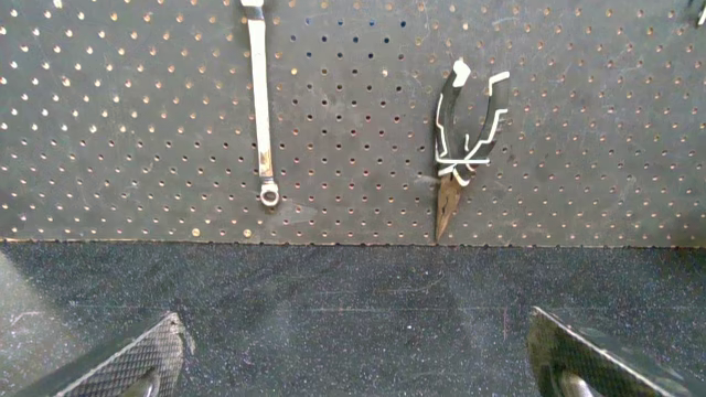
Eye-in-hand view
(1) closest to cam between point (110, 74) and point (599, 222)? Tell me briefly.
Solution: Of point (110, 74) and point (599, 222), the camera is closer to point (110, 74).
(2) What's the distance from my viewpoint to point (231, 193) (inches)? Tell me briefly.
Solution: Along the camera's viewing axis, point (231, 193) is 13.8 inches out.
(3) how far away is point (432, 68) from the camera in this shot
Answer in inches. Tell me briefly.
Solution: The z-distance from the camera to point (432, 68) is 12.0 inches.
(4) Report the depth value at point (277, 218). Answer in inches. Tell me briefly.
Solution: In this image, the depth of point (277, 218) is roughly 14.3 inches.
